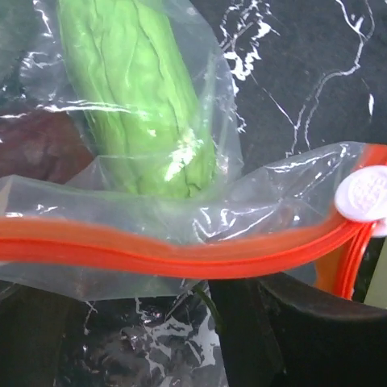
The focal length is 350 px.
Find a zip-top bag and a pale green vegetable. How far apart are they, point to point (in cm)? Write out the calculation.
Zip-top bag: at (259, 186), depth ≈ 15.8 cm
Pale green vegetable: at (142, 97), depth ≈ 14.5 cm
Difference in the image plane ≈ 6.5 cm
Depth difference = 15.8 - 14.5 = 1.3 cm
Total distance = √(difference in the image plane² + depth difference²) = √(6.5² + 1.3²) = 6.6 cm
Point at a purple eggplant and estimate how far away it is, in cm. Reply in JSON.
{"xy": [30, 145], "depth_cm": 15.0}
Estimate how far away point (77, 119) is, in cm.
15.1
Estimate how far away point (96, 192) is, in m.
0.14
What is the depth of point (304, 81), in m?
0.17
